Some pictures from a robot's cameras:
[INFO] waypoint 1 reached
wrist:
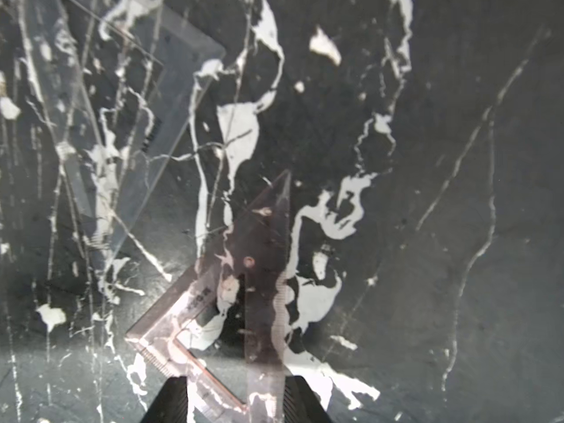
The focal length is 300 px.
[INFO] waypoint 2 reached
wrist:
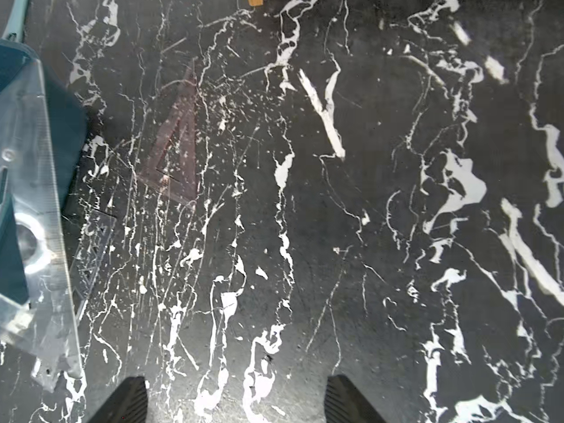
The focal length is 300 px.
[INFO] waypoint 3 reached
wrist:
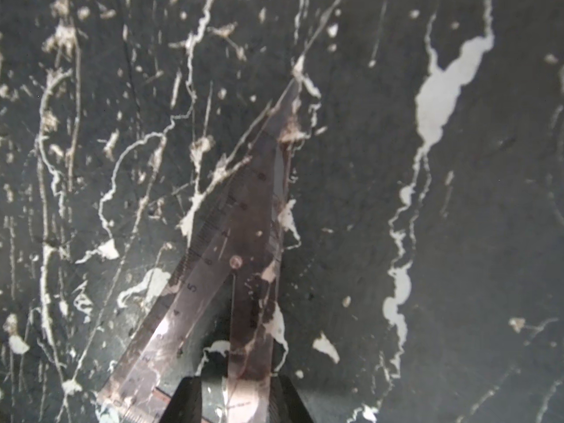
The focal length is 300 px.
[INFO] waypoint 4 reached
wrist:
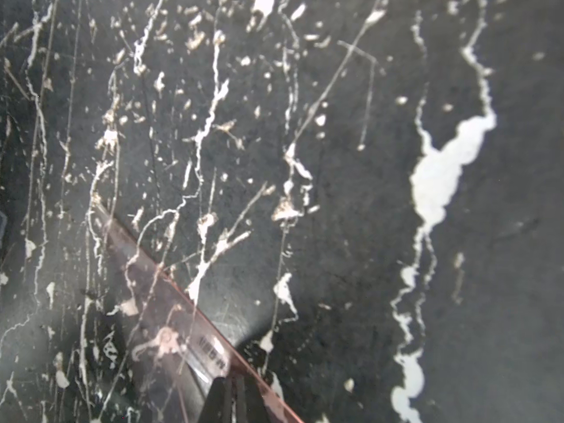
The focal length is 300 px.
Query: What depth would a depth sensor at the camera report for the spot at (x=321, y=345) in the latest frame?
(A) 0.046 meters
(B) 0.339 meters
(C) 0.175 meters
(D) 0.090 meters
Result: D
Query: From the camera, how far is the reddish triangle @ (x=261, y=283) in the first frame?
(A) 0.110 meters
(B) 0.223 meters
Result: A
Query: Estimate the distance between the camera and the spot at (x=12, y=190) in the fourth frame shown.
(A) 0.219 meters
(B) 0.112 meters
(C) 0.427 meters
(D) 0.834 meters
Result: B
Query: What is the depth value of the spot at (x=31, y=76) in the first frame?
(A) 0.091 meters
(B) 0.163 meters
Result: A
